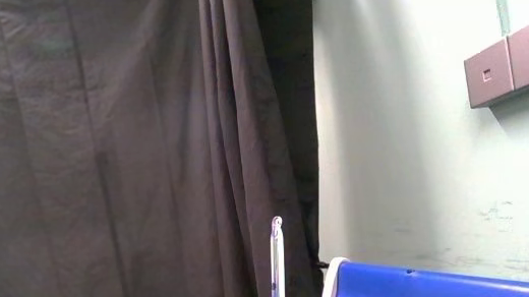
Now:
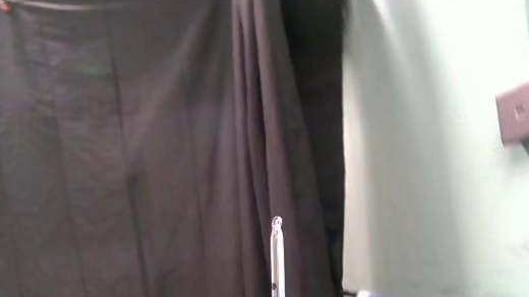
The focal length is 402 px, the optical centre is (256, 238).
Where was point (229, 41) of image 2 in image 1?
[195, 10]
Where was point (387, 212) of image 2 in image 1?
[360, 183]
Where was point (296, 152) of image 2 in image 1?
[268, 123]
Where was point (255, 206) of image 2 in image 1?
[229, 181]
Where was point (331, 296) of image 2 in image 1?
[307, 268]
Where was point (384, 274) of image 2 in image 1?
[359, 245]
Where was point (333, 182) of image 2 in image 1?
[306, 155]
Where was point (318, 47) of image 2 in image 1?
[288, 16]
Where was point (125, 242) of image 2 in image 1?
[97, 223]
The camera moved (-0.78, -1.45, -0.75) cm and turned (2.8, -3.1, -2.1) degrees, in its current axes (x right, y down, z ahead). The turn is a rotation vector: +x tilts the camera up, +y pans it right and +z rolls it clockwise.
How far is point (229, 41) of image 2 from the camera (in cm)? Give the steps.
Match in image 1: (195, 10)
Lens distortion: small
With the camera's turn undone = (195, 10) rotated by (-2.8, 3.1, 2.1) degrees = (226, 35)
Disparity in y = 35 - 41 = -6 px, too small to triangulate
Depth ≈ 117.8 cm
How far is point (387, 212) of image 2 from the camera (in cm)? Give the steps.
Match in image 1: (360, 183)
Lens distortion: small
With the camera's turn undone = (360, 183) rotated by (-2.8, 3.1, 2.1) degrees = (385, 206)
Disparity in y = 206 - 212 = -6 px, too small to triangulate
Depth ≈ 112.1 cm
